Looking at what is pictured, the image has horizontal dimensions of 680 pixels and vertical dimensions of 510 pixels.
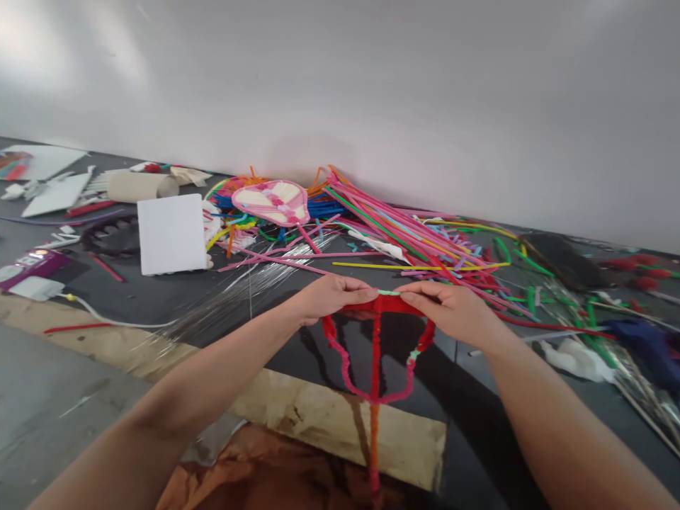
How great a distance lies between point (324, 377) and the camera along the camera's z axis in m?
0.288

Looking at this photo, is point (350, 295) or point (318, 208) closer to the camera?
point (350, 295)

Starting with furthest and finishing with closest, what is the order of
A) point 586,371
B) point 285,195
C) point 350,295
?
point 285,195, point 586,371, point 350,295

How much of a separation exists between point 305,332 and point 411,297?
0.543 ft

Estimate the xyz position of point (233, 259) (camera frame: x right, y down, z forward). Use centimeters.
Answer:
(-20.3, 1.1, 40.4)

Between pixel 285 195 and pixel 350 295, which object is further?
pixel 285 195

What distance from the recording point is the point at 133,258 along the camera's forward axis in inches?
14.64

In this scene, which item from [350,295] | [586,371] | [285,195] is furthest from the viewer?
[285,195]

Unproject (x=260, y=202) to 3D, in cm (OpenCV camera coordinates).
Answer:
(-16.4, -14.2, 44.1)

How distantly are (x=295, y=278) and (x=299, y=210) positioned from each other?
184 millimetres

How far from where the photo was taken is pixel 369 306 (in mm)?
298

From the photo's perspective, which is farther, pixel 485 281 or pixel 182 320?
pixel 485 281

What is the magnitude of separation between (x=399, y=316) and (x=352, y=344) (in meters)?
0.087

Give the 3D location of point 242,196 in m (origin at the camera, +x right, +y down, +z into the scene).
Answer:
(-0.199, -0.157, 0.437)

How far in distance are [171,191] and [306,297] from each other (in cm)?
48.7

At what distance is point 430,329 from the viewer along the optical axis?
0.294m

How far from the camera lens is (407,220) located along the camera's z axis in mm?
464

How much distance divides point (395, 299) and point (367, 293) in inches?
1.52

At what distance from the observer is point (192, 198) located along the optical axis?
0.362m

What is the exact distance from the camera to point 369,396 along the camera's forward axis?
25.8cm

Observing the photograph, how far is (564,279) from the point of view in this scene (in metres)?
0.447

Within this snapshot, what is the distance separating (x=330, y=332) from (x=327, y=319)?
22mm

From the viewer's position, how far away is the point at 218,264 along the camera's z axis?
39.6 centimetres
